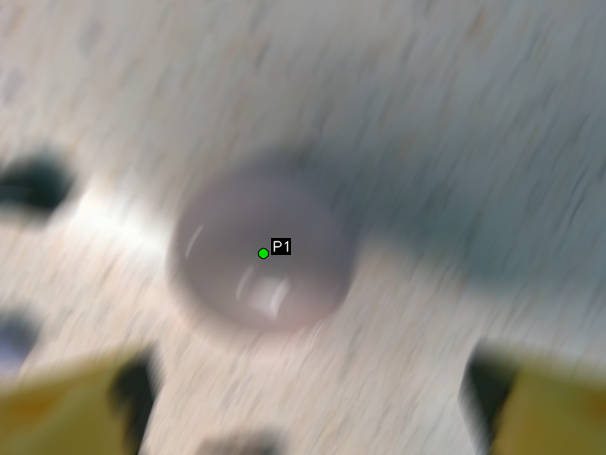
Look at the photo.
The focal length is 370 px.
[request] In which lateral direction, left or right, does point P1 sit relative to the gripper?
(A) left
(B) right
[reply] (A) left
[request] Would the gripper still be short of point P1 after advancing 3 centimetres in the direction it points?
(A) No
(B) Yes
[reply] (A) No
